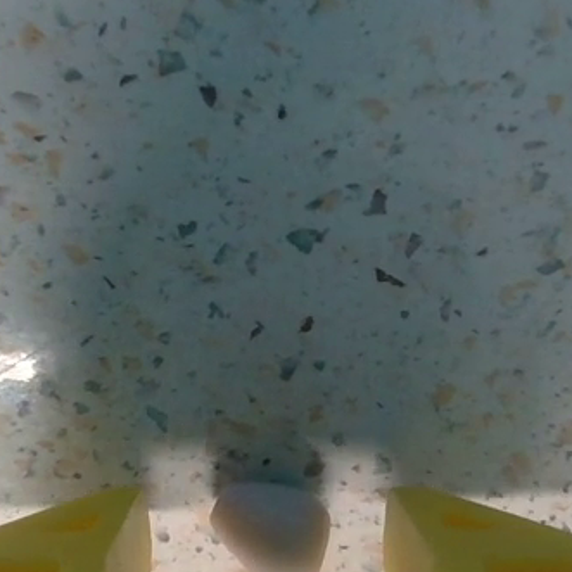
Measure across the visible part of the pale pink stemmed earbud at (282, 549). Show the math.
Actual size ≈ 1.3 cm
Endpoints: (241, 562), (329, 536)
Size in pixels = √((329 - 241)² + (562 - 536)²) = 92 px
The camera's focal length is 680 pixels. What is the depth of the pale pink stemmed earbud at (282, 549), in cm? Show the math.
Depth = focal length · actual size / size in pixels = 680 · 1.3 / 92 = 9.6 cm
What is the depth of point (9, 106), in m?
0.08
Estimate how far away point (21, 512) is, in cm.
9.9
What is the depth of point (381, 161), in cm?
8.1
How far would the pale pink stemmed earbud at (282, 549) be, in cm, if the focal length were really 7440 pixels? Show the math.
Depth = focal length · actual size / size in pixels = 7440 · 1.3 / 92 = 105.1 cm
